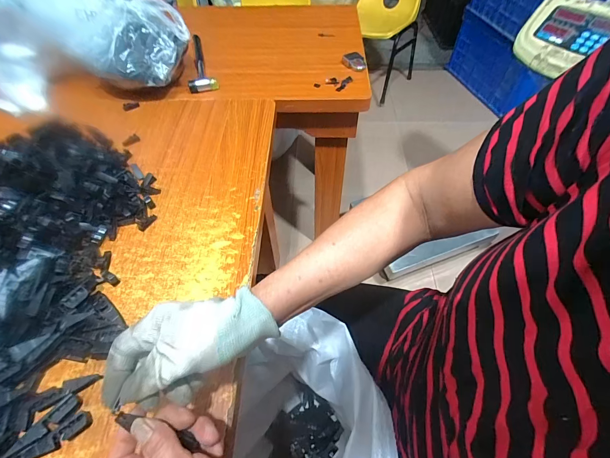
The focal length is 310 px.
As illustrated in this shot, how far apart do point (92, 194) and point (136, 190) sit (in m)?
0.059

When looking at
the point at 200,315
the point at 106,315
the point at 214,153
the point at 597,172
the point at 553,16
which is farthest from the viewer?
the point at 553,16

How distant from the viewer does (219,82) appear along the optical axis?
0.694 metres

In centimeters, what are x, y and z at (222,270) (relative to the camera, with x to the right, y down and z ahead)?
(-11.1, 5.6, 42.0)

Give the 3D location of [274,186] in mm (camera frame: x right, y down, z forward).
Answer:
(-131, -181, 1331)

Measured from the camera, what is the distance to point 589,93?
0.593 ft

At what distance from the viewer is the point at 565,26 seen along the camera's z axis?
0.752m

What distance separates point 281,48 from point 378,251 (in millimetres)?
676

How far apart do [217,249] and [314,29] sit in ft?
2.334

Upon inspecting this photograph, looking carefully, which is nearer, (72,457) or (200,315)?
(200,315)

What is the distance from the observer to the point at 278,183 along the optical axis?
1.345 metres

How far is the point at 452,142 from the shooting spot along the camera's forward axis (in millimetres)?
1550

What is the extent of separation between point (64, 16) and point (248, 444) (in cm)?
98.8

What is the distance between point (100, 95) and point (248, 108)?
0.329 metres

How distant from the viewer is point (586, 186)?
186 millimetres

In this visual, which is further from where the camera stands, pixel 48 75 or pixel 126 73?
pixel 48 75

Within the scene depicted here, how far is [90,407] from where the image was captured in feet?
1.084

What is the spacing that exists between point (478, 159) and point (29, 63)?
2.771 ft

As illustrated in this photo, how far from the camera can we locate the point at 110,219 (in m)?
0.455

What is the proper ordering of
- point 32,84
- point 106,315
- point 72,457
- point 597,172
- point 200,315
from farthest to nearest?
point 32,84
point 106,315
point 72,457
point 200,315
point 597,172

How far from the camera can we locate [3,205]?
402 mm

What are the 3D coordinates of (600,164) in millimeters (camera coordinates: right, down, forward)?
(168, -37, 177)

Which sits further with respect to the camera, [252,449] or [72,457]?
[252,449]
